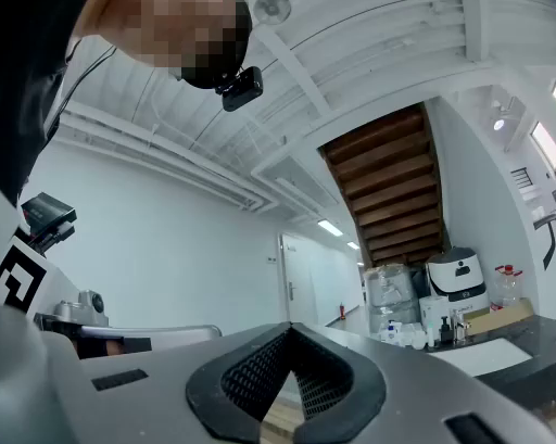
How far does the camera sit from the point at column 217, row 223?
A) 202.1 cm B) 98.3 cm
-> A)
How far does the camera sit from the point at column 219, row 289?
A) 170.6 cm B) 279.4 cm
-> A)
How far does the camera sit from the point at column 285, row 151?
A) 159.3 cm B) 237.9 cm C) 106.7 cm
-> A)
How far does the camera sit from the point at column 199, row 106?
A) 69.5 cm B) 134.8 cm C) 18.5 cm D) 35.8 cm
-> B)
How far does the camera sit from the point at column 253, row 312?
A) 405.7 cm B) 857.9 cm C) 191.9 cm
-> C)
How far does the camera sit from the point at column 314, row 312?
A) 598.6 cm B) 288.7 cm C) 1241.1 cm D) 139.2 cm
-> B)
